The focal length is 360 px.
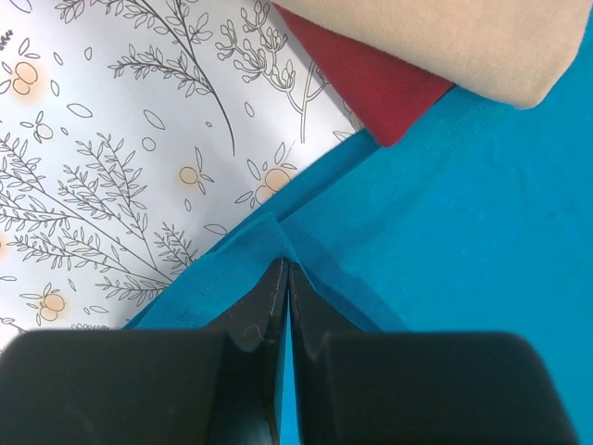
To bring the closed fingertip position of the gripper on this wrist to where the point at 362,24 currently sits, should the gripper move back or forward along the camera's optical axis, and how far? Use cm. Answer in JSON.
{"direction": "back", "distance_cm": 3.6}

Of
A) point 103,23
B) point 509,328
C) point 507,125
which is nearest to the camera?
point 103,23

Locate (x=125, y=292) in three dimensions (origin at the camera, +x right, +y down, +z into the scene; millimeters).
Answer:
(-85, 34, 187)

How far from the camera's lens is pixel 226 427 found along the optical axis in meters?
0.038

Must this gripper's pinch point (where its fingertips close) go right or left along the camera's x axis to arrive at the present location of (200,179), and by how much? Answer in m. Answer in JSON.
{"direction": "left", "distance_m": 0.041}

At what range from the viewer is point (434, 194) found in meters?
0.180

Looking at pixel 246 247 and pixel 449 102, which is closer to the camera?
pixel 449 102

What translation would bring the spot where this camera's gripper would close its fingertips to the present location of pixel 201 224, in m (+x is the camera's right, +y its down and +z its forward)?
(-0.042, -0.019, 0.030)

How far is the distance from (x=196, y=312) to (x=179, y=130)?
0.089m

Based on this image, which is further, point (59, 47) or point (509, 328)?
point (509, 328)

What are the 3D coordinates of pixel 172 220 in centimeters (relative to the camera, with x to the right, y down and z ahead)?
(-5.7, -0.3, 17.8)

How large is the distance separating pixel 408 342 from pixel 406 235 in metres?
0.165

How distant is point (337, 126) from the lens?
0.561ft

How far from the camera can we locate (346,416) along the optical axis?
0.028 m

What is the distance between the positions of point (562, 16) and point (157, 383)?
152 mm

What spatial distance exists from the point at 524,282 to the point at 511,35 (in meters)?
0.145

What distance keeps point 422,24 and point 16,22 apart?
15.9 cm

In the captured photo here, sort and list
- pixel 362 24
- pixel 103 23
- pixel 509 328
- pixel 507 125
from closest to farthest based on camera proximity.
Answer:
pixel 362 24 < pixel 103 23 < pixel 507 125 < pixel 509 328

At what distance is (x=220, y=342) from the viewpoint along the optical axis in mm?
34

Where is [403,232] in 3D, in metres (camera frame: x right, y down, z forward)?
(0.059, 0.003, 0.187)

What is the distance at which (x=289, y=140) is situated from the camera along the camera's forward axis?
0.171 meters

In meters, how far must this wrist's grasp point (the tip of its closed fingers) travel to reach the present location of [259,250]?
0.031

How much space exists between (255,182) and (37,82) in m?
0.103

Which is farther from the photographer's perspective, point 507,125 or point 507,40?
point 507,125

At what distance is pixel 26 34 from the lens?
149mm

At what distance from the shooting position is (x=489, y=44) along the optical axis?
0.115m

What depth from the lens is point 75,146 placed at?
0.163m
